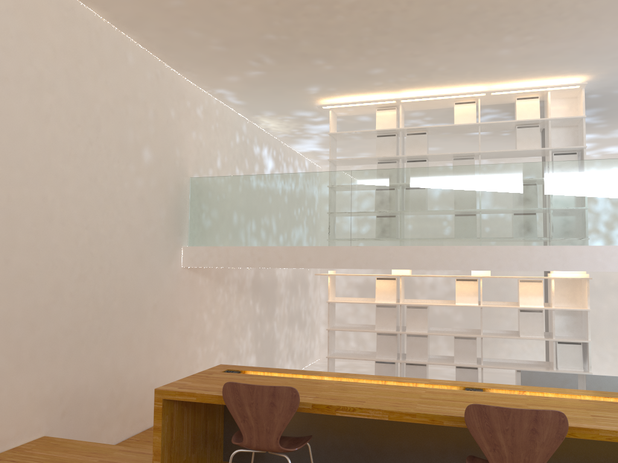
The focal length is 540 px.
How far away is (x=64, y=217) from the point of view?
4116 mm

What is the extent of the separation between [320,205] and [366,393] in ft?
9.60

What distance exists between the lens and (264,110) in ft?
23.1

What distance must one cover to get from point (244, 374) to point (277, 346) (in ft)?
17.6

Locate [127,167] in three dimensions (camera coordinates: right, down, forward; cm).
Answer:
(-165, -58, 487)

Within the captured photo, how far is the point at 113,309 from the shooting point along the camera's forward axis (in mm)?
4659

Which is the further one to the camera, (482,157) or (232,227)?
(482,157)

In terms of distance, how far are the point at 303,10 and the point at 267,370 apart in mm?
2934

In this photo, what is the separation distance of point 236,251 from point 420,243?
6.17 feet

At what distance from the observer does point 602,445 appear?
9.19ft

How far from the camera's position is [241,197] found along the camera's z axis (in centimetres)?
572

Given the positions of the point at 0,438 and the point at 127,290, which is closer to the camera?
the point at 0,438

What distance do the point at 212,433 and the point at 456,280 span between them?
154 inches

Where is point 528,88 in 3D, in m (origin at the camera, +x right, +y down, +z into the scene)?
(2.39, -1.56, 5.82)

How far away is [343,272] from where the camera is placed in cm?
1070

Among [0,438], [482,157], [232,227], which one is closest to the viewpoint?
[0,438]

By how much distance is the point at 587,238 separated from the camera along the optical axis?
4.70 m

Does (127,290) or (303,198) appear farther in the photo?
(303,198)

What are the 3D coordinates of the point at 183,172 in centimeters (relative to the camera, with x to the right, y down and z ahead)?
(-136, -64, 580)

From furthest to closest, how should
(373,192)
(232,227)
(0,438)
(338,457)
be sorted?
(232,227) > (373,192) > (0,438) > (338,457)

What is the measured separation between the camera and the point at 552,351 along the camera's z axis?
5.77m

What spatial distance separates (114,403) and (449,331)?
12.2 feet

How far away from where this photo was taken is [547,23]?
4510mm
